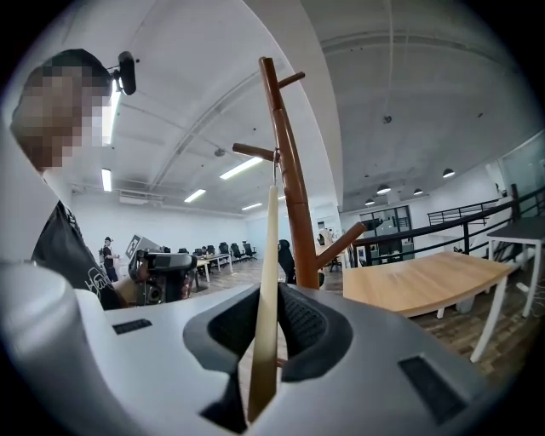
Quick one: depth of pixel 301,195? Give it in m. 0.18
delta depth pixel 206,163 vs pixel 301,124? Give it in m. 0.93
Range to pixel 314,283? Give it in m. 0.16
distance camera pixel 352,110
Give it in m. 1.84
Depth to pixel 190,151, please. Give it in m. 2.68
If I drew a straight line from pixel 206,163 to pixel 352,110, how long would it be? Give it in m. 3.85
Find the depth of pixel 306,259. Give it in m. 0.16
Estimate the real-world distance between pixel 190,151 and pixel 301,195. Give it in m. 3.66
